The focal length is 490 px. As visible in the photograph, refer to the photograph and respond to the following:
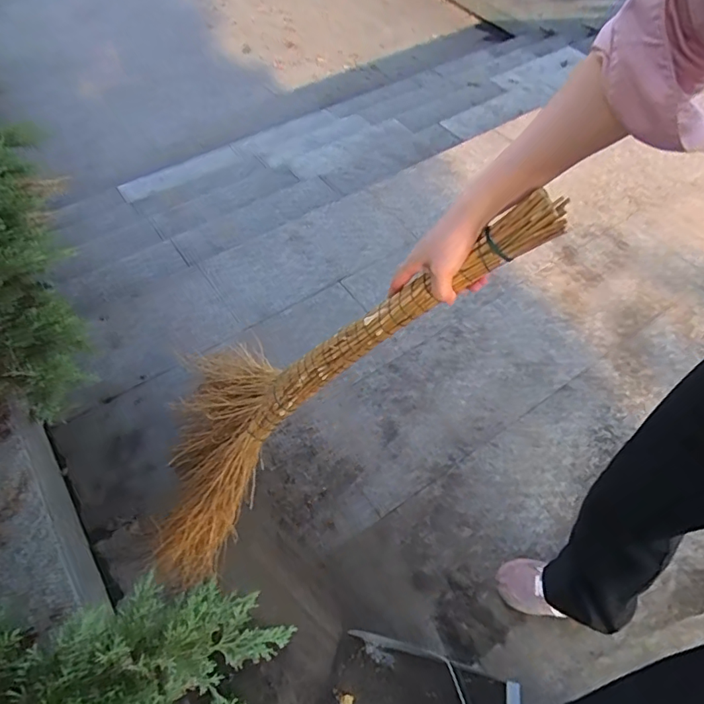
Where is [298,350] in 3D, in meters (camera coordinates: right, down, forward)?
(-0.150, -0.005, 1.364)

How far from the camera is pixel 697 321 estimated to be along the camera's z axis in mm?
1347

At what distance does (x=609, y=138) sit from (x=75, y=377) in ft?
3.085

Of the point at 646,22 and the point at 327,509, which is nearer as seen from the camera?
the point at 646,22

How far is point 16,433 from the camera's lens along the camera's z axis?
97.0 centimetres

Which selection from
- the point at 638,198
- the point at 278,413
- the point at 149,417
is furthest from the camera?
the point at 638,198

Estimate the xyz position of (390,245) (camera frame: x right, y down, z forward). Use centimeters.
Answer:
(12.2, -33.6, 155.0)

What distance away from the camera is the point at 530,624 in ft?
3.155

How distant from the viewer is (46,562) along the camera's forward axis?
2.676 ft

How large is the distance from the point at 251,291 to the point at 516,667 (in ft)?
3.690

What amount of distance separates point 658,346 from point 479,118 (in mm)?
1498

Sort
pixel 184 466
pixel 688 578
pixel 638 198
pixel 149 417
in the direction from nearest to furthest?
pixel 184 466
pixel 688 578
pixel 149 417
pixel 638 198

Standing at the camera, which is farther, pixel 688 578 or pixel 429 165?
pixel 429 165

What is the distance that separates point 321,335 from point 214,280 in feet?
1.304

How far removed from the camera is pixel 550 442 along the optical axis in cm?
117.9

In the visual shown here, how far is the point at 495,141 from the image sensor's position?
74.53 inches

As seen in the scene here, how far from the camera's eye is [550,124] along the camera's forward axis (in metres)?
0.434

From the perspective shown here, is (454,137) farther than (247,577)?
Yes

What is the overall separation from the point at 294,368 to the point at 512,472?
66.7 centimetres

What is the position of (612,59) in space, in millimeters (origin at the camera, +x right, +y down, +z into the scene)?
(198, -222, 372)

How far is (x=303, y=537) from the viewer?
102.3cm

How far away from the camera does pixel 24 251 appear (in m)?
0.992

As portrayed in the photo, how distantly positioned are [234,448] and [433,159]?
59.16 inches
